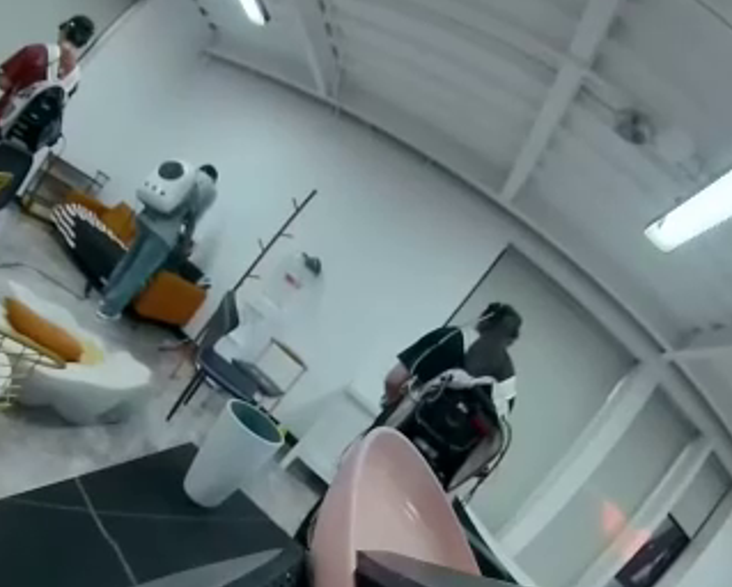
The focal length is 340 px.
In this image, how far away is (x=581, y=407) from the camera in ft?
9.048

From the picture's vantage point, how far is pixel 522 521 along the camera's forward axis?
2.421 m

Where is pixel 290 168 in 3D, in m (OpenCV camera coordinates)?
(-0.682, -1.197, 3.269)

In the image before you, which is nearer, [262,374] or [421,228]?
[262,374]

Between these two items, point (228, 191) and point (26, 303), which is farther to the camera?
point (228, 191)

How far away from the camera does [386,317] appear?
114.94 inches

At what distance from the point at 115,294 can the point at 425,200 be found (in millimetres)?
2632

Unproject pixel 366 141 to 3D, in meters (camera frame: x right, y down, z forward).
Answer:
(0.021, -1.438, 3.302)

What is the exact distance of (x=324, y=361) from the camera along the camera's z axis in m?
2.817

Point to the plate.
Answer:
(379,507)

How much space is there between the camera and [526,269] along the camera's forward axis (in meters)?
3.066

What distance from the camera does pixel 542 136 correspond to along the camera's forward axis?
2.077 metres

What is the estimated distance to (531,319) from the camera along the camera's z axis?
9.730 ft

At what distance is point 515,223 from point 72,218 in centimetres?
396.4

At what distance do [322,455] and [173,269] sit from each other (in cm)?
201.9

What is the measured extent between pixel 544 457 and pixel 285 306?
8.501 feet

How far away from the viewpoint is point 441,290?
2988 millimetres

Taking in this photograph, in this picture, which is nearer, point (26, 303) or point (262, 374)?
point (26, 303)
